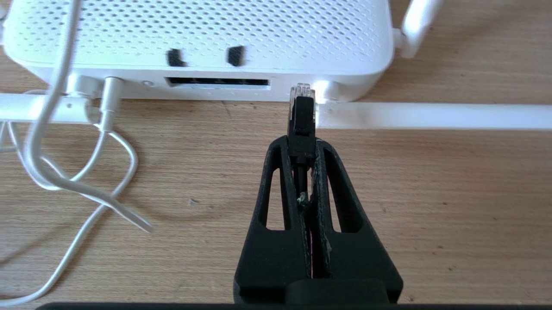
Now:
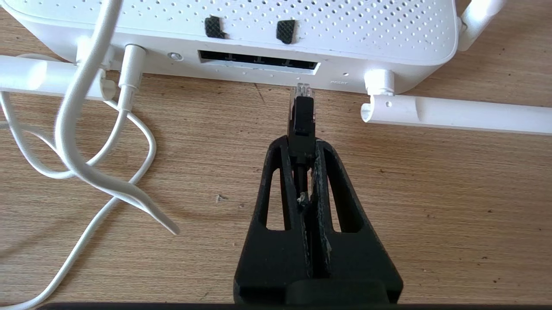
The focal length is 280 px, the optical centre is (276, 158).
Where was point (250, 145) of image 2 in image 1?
[218, 154]
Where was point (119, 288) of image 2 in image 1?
[107, 282]
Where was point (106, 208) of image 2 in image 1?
[96, 214]
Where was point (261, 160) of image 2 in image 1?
[229, 166]
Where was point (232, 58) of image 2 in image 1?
[196, 81]
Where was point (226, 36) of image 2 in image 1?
[184, 64]
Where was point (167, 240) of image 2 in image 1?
[147, 239]
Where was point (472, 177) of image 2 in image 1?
[426, 172]
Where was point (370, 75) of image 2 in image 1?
[316, 86]
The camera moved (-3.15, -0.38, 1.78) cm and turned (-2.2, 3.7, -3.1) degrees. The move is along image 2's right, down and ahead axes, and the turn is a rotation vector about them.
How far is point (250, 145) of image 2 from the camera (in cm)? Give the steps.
Same point in image 1: (218, 154)
Lens distortion: small
With the camera's turn undone = (218, 154) rotated by (2.2, -3.7, 3.1) degrees = (199, 139)
Disparity in x = 199 - 250 = -51 px
Pixels from centre = 199 - 276 = -77 px
Depth = (focal length * move right - pixels from centre * move ahead) / disparity = (280 * (-3.15) - (-77) * 1.78) / (-51) = (-882 - (-137.06)) / (-51) = -744.94 / (-51) = 14.6 cm
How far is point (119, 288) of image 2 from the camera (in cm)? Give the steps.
Same point in image 1: (107, 282)
Lens distortion: small
With the camera's turn undone = (107, 282) rotated by (2.2, -3.7, 3.1) degrees = (78, 264)
Disparity in x = 78 - 119 = -41 px
Pixels from centre = 78 - 276 = -198 px
Depth = (focal length * move right - pixels from centre * move ahead) / disparity = (280 * (-3.15) - (-198) * 1.78) / (-41) = (-882 - (-352.44)) / (-41) = -529.56 / (-41) = 12.9 cm
